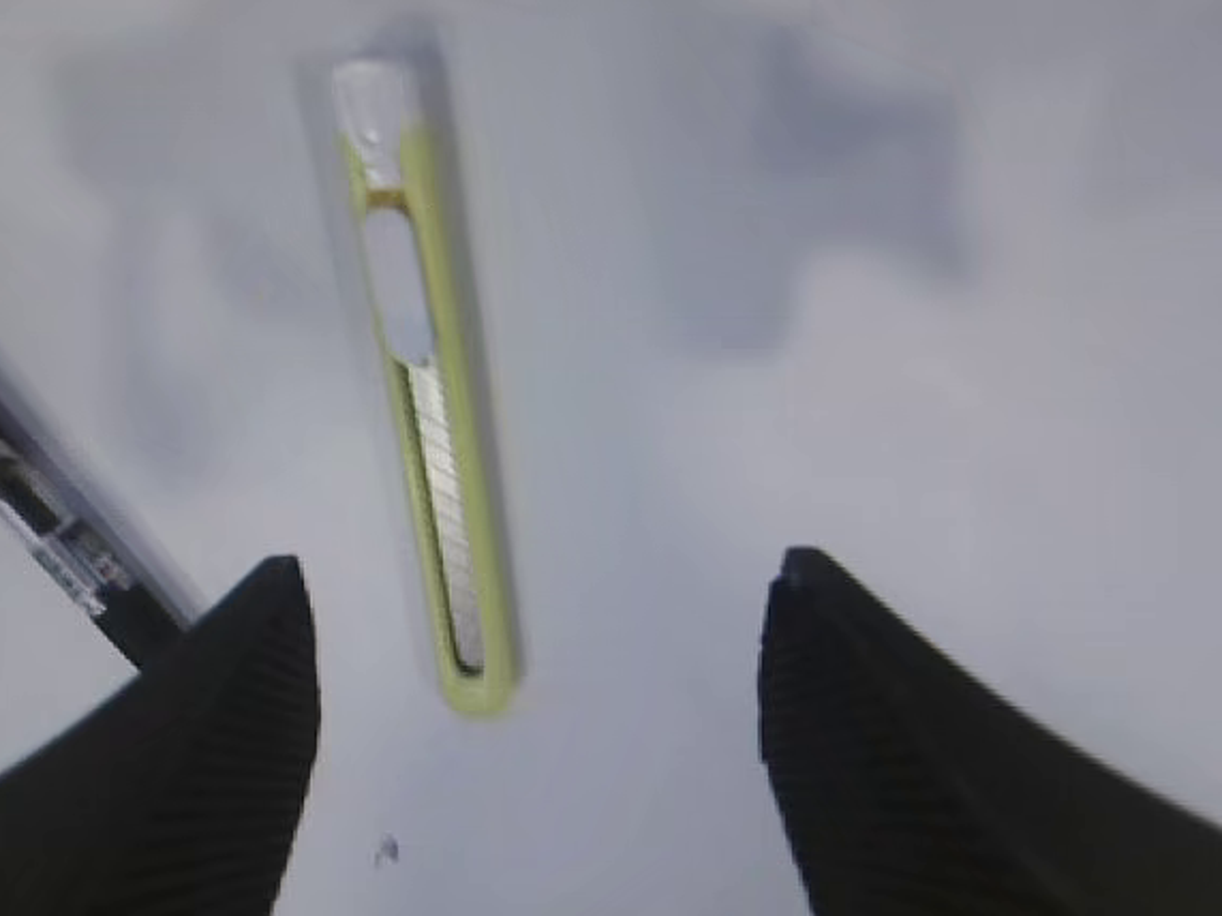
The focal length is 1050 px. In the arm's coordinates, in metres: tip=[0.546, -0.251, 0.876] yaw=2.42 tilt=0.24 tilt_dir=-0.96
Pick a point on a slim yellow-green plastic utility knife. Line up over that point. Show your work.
Slim yellow-green plastic utility knife: pixel (392, 165)
Going straight down, the gripper lands at: (622, 351)
Error right in the image: about -0.040 m
Error up in the image: about 0.033 m
Image right, in the arm's axes = (cos(yaw), sin(yaw)) = (cos(2.42), sin(2.42)) = (-0.751, 0.661)
Image up, in the arm's axes = (-sin(yaw), cos(yaw)) = (-0.661, -0.751)
Move = error right * image right + error up * image up = -0.040 * (-0.751, 0.661) + 0.033 * (-0.661, -0.751) = (0.008, -0.051) m
Goal = tip + move = (0.546, -0.251) + (0.008, -0.051) = (0.554, -0.302) m
Length of the move = sqrt(0.008^2 + (-0.051)^2) = 0.052 m
Lined up before moving (within 0.02 m)? 0.052 >= 0.02, so no
